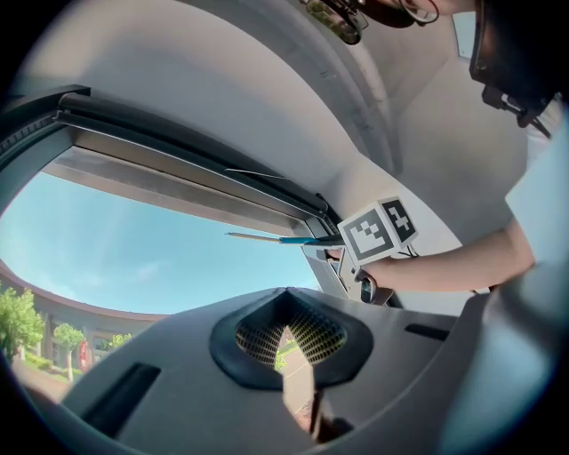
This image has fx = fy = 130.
larger camera distance the surface at (346, 141) or the surface at (224, 166): the surface at (346, 141)
the surface at (255, 216) depth (from camera): 46 centimeters
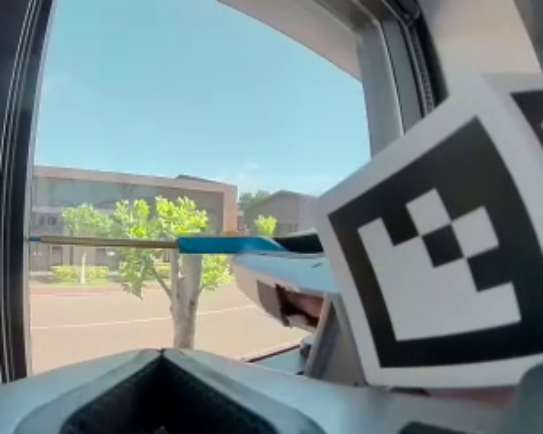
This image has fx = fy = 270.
larger camera distance the surface at (267, 138) or the surface at (372, 197): the surface at (267, 138)
the surface at (270, 125) depth (from camera): 54 centimeters
